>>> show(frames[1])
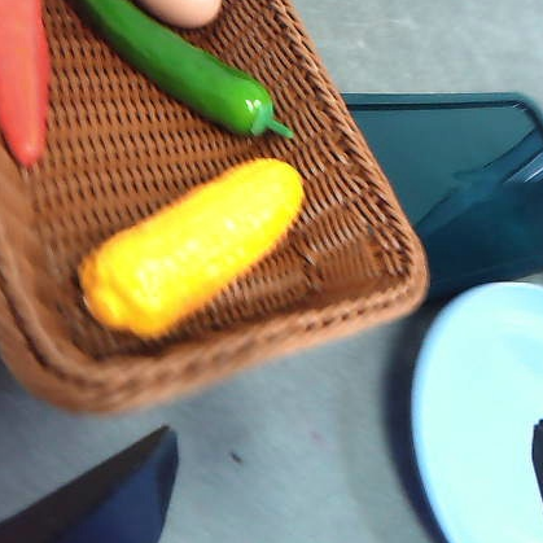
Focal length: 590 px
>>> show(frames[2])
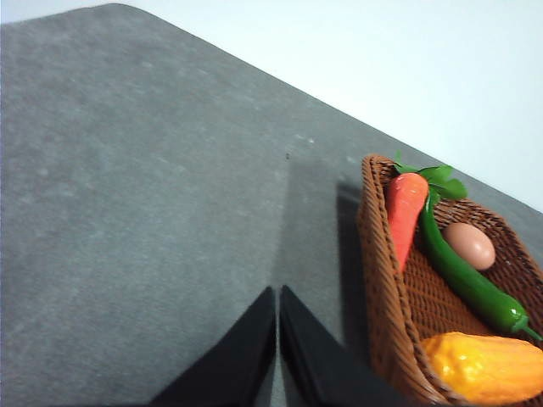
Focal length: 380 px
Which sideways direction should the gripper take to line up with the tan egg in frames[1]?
Left

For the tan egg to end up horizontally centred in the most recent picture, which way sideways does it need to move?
Left

